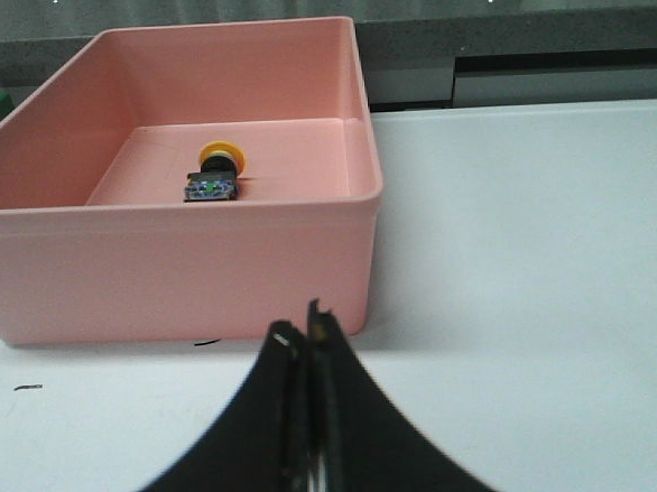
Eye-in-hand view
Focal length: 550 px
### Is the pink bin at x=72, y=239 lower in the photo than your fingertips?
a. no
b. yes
a

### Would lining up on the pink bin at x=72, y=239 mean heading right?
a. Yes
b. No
b

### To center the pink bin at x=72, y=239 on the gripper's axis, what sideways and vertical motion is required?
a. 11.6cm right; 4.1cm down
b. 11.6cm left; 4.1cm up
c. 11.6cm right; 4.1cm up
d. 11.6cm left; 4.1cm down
d

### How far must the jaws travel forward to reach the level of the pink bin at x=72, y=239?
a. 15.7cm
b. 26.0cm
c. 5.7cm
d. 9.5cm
a

